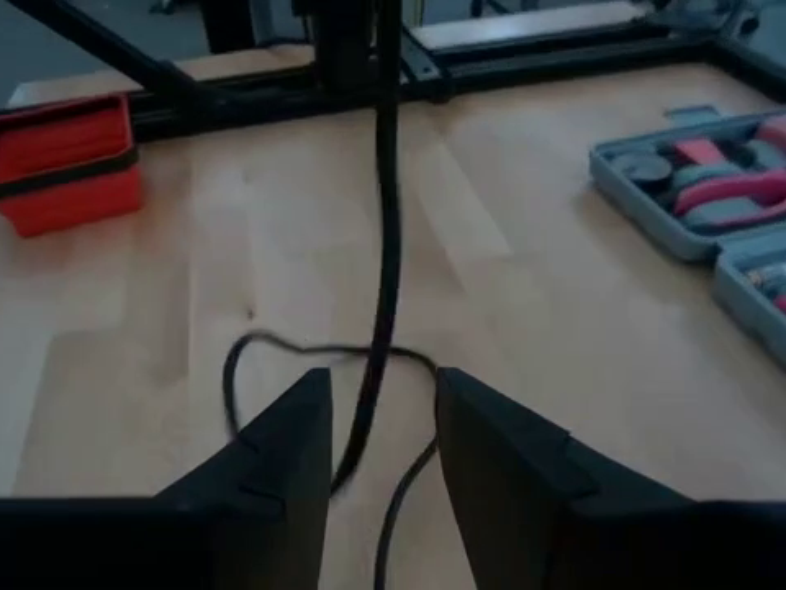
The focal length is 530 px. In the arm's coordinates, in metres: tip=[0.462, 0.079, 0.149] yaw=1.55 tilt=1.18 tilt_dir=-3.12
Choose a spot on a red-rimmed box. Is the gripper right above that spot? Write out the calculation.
Red-rimmed box: pixel (56, 174)
Spot straight below the gripper: below the picture
Error right in the picture ≈ -0.221 m
Error up in the picture ≈ 0.266 m
Picture right, in the arm's axes = (cos(yaw), sin(yaw)) = (cos(1.55), sin(1.55)) = (0.021, 1.000)
Picture up, in the arm's axes = (-sin(yaw), cos(yaw)) = (-1.000, 0.021)
Move = error right * picture right + error up * picture up = -0.221 * (0.021, 1.000) + 0.266 * (-1.000, 0.021) = (-0.271, -0.215) m
Goal = tip + move = (0.462, 0.079) + (-0.271, -0.215) = (0.191, -0.136) m
Distance to move = sqrt((-0.271)^2 + (-0.215)^2) = 0.346 m
Lined up (within 0.02 m)? 0.346 >= 0.02, so no
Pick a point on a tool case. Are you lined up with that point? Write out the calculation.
Tool case: pixel (783, 276)
Spot straight below the gripper: below the picture
Error right in the picture ≈ 0.233 m
Error up in the picture ≈ 0.161 m
Picture right, in the arm's axes = (cos(yaw), sin(yaw)) = (cos(1.55), sin(1.55)) = (0.021, 1.000)
Picture up, in the arm's axes = (-sin(yaw), cos(yaw)) = (-1.000, 0.021)
Move = error right * picture right + error up * picture up = 0.233 * (0.021, 1.000) + 0.161 * (-1.000, 0.021) = (-0.156, 0.236) m
Goal = tip + move = (0.462, 0.079) + (-0.156, 0.236) = (0.306, 0.315) m
Distance to move = sqrt((-0.156)^2 + 0.236^2) = 0.283 m
Lined up (within 0.02 m)? 0.283 >= 0.02, so no
